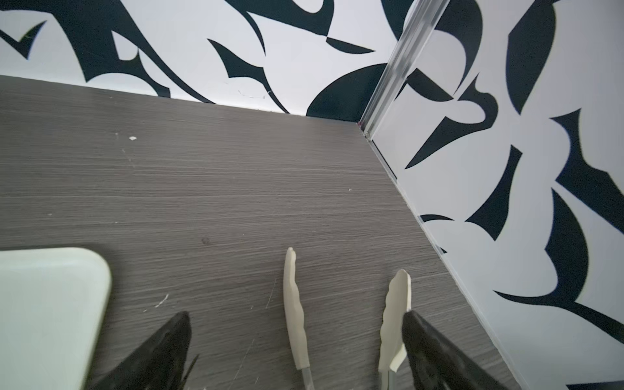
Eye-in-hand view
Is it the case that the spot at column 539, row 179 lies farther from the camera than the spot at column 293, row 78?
Nope.

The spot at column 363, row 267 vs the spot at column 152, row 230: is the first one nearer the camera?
Nope.

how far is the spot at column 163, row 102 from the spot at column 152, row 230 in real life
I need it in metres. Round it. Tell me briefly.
The spot at column 152, row 230 and the spot at column 163, row 102 are 0.23 metres apart.

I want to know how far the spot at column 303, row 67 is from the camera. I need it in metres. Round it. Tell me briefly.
The spot at column 303, row 67 appears at a camera distance of 0.42 metres.

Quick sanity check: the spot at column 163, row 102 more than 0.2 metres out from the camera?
Yep.

